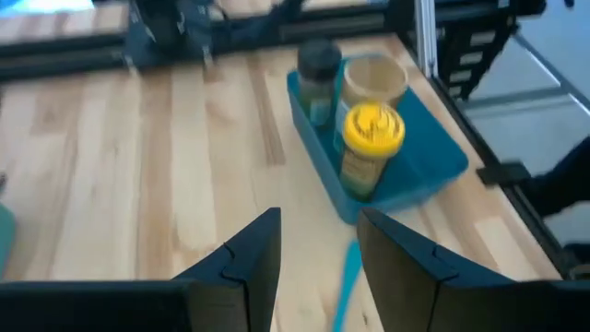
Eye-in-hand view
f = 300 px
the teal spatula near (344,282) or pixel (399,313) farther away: The teal spatula near (344,282)
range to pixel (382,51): 47 centimetres
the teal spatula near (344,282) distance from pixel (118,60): 43 centimetres
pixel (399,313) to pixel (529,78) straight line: 203 centimetres
